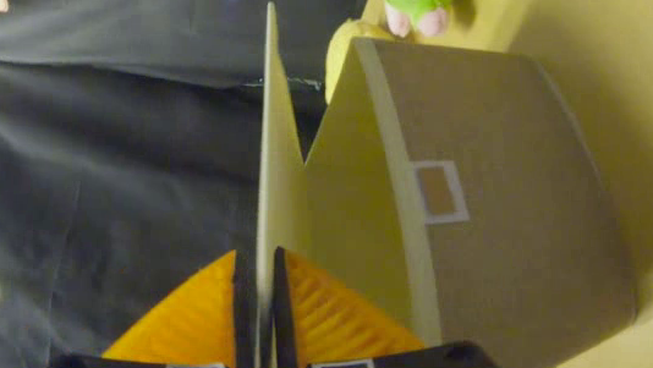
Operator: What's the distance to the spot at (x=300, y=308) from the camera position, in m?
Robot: 0.114
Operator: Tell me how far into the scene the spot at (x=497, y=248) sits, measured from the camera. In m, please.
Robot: 0.188
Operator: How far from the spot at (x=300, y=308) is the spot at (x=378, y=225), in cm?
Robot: 29.3
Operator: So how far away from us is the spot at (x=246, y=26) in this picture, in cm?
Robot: 88.9
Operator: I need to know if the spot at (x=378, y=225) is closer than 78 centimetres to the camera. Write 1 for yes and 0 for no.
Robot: 1
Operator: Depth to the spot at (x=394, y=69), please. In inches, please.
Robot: 9.5
